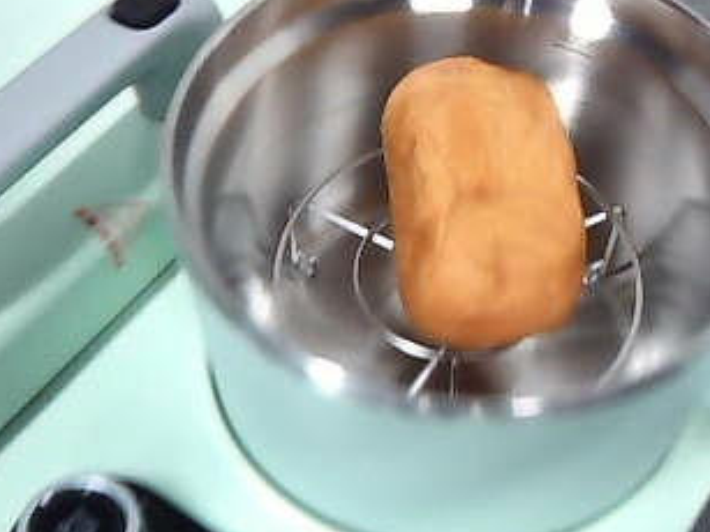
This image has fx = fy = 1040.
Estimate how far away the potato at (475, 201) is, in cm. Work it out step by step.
Physical span ≈ 4.8 cm
Opposite edges: (391, 212), (577, 189)
Span in pixels = √((577 − 391)² + (212 − 189)²) = 187 px
Distance = focal length × physical span ÷ span in pixels = 1040 × 4.8 ÷ 187 = 26.7 cm
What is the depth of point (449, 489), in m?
0.259
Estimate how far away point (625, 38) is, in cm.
28.9
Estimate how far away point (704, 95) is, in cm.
27.7
